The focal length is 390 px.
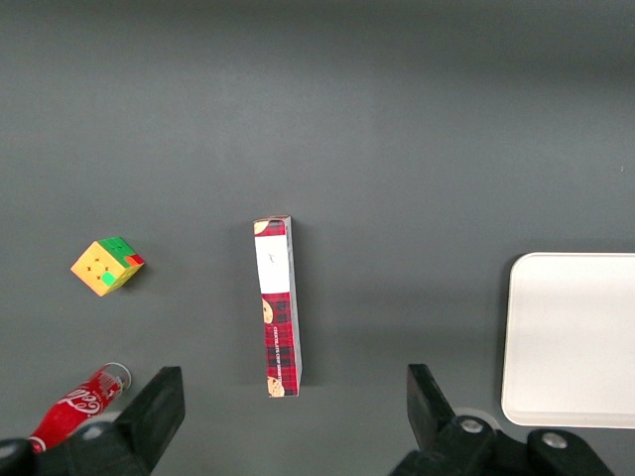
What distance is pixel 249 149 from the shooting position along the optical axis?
21.69 inches

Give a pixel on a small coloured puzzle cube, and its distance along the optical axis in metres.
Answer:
(107,265), 0.530 metres

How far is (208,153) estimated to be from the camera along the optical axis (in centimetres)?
55.4

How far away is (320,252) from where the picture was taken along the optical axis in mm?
568

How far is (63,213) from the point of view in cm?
57.5

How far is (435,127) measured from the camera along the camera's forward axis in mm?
537

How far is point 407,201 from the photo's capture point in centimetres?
55.3

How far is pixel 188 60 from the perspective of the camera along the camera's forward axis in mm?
537

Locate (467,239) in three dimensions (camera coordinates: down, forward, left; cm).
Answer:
(-0.5, 55.7, -21.4)

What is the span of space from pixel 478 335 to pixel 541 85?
364mm

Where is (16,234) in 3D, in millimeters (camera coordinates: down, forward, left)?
(-13, 582, 463)

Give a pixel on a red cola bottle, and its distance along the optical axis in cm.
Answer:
(74, 409), 49.9 cm

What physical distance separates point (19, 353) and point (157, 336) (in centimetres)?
22.9

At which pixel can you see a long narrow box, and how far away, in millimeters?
(277,305), 492 millimeters

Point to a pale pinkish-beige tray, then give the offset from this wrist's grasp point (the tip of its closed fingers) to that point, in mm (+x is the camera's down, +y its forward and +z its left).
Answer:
(571,337), offset (88, 405, -385)

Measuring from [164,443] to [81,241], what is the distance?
0.550 m

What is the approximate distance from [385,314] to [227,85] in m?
0.402

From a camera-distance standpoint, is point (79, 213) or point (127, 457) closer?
point (127, 457)

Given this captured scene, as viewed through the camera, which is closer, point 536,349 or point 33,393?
point 536,349

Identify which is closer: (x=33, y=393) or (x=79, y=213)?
(x=79, y=213)

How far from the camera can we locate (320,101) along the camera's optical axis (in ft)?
1.765
